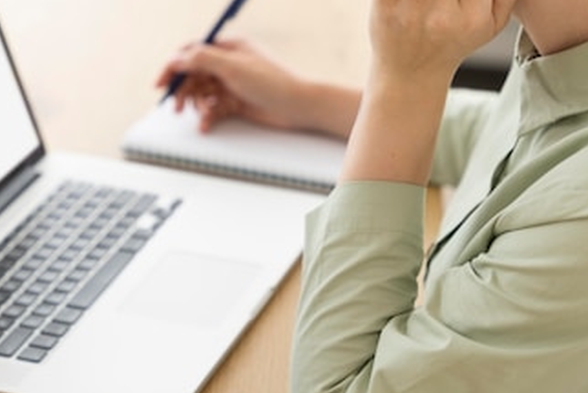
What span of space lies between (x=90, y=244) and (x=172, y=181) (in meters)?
0.13

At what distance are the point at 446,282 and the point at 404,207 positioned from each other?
7 cm

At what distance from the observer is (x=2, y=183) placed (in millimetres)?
1326

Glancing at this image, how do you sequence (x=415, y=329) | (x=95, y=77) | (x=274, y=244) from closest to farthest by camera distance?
1. (x=415, y=329)
2. (x=274, y=244)
3. (x=95, y=77)

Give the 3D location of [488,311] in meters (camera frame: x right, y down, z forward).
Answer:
(0.13, 0.08, 0.98)

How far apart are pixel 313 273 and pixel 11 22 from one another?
2.29 ft

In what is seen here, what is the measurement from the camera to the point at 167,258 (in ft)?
4.09

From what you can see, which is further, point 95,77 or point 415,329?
point 95,77

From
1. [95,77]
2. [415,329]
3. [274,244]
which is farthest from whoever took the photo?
[95,77]

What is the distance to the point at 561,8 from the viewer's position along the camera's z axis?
3.47 ft

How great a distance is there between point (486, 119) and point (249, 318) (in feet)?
1.16

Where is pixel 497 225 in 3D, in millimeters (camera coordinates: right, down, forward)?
(141, 20, 1023)

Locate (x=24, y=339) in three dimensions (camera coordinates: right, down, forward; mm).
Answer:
(-205, 108, 1137)

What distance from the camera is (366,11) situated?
1682mm

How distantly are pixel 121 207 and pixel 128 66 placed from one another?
286 millimetres

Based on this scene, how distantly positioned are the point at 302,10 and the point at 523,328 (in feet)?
2.60

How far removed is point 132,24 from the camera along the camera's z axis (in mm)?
1642

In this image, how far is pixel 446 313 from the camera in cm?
101

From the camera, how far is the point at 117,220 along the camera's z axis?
1300 millimetres

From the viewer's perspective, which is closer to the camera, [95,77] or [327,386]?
[327,386]

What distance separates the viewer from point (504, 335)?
98cm

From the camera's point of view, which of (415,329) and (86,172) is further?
(86,172)

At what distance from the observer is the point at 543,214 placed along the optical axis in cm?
98
